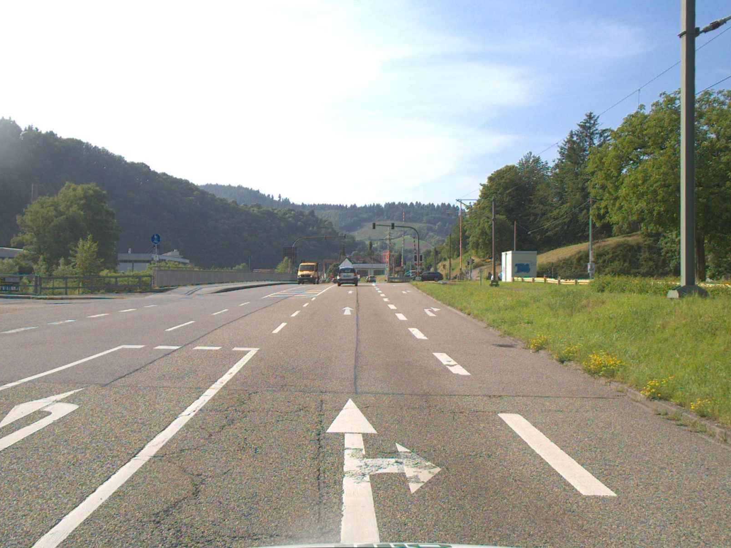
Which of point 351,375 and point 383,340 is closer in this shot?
point 351,375

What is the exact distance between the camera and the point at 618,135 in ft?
163

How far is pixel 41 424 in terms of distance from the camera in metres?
6.50

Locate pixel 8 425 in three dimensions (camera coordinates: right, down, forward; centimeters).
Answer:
(-317, 129, 652)

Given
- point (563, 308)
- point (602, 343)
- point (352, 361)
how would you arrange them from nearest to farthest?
1. point (352, 361)
2. point (602, 343)
3. point (563, 308)

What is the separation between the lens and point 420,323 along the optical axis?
2006 centimetres

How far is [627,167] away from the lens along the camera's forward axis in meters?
45.9

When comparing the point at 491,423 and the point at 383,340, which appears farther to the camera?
the point at 383,340

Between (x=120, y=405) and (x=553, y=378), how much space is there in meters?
5.79

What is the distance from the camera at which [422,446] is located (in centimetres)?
626

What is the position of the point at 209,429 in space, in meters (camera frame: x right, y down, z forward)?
(-1.39, 1.32, 6.56)

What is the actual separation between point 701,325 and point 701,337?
2.64 feet

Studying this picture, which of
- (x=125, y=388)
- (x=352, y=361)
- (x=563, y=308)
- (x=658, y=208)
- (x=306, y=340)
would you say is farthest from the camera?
(x=658, y=208)

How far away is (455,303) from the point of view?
2845 cm

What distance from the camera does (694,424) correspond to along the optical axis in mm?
7508

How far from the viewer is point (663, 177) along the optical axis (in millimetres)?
44680

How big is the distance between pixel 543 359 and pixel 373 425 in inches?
248

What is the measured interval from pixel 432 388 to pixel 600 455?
3.49m

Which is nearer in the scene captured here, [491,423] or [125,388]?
[491,423]

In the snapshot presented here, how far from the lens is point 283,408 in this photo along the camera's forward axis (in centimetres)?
775

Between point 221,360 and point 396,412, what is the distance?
452 cm

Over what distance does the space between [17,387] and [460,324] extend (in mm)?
13324

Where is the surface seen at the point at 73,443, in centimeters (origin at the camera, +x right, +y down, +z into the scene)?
(-239, 132, 601)
